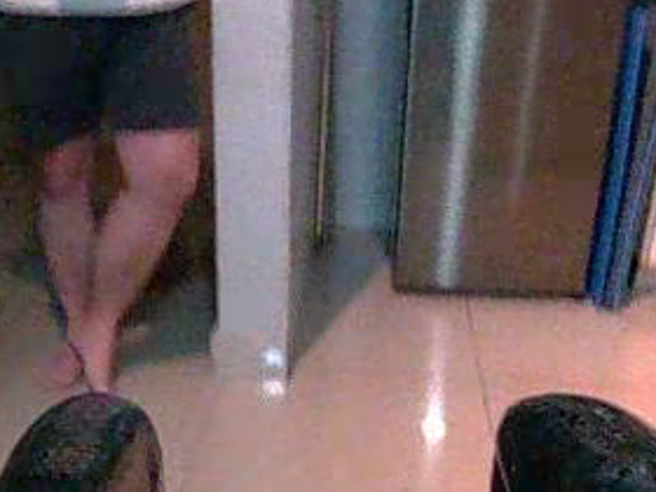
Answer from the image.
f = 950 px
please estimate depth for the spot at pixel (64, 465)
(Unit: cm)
Close to 7.6 cm.
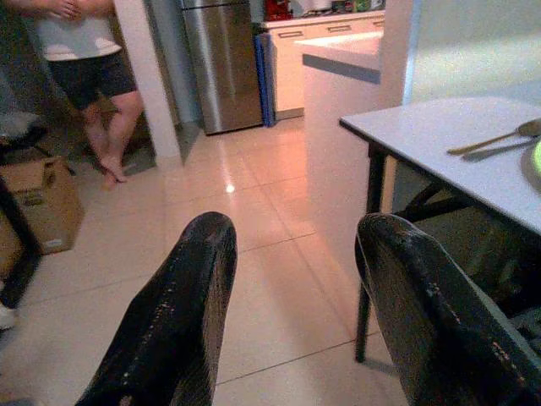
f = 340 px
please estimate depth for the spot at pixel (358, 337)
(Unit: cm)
Close to 87.1 cm.
